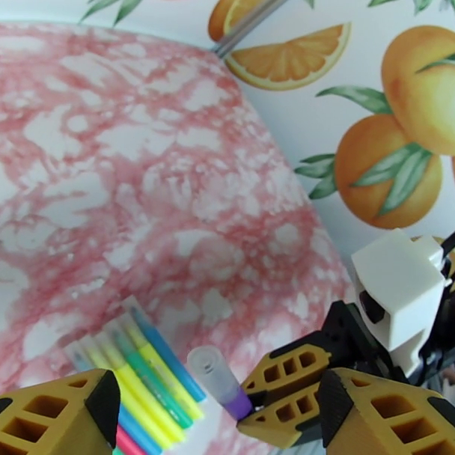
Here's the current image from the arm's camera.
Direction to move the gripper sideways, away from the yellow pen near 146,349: right.
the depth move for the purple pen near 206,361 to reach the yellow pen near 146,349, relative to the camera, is farther
